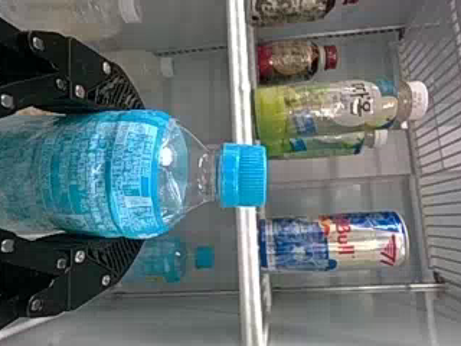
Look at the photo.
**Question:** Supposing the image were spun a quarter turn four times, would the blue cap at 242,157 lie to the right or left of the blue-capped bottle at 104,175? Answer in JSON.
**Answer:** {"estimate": "right"}

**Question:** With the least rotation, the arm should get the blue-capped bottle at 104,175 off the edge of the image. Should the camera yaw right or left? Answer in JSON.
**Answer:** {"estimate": "right"}

